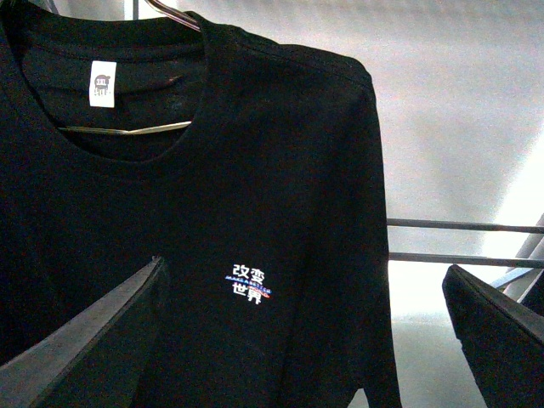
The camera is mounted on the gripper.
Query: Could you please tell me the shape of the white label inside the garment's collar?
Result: The white label is rectangular.
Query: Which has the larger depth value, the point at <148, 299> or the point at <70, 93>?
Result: point at <70, 93>
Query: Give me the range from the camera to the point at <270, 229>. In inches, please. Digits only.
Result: 11.6
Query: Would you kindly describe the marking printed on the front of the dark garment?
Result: It has a small print of white Chinese characters in two rows, with a thin coloured line of small lettering between them.
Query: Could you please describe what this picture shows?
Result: A black T-shirt hangs on a metal hanger in front of a pale, shiny background with dark horizontal bars, with dark gripper fingers visible at the lower edges.
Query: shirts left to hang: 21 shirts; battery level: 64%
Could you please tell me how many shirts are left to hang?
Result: There are 21 shirts left to hang.
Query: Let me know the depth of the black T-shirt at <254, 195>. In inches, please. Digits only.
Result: 11.0
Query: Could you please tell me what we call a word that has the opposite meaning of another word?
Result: A word with the opposite meaning of another is called an antonym.
